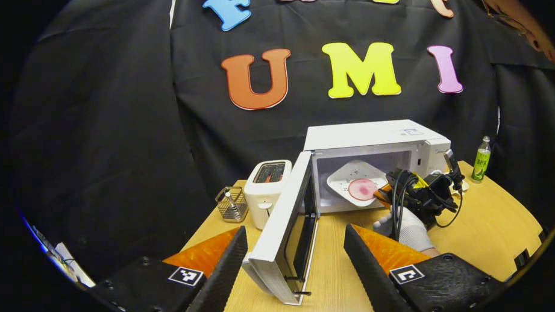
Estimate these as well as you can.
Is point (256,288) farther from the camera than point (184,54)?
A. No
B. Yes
A. No
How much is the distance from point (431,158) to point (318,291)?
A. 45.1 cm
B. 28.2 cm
A. 45.1 cm
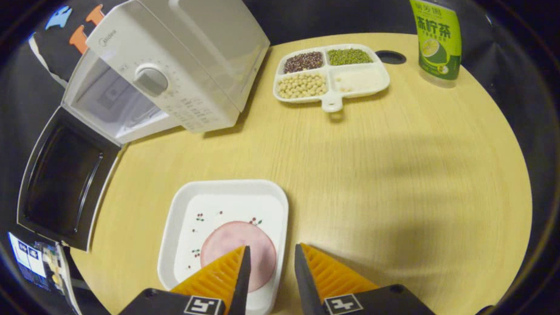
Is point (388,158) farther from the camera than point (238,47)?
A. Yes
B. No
B. No
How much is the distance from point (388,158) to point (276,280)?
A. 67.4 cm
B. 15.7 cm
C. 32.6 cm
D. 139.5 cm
B. 15.7 cm
